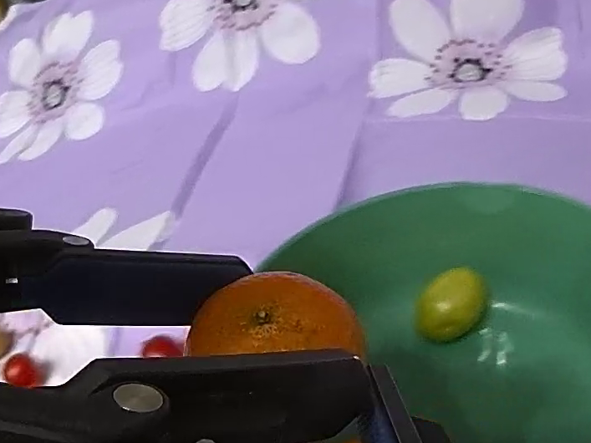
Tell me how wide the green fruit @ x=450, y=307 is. Close to 4.6 cm.
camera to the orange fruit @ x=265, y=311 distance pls I'd say 10.6 cm.
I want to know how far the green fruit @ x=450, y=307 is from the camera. Estimated at 26.6 cm.
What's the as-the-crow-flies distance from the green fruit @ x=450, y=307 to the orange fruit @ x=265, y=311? Close to 18.9 cm.
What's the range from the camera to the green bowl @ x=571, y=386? 22.7 cm or so.
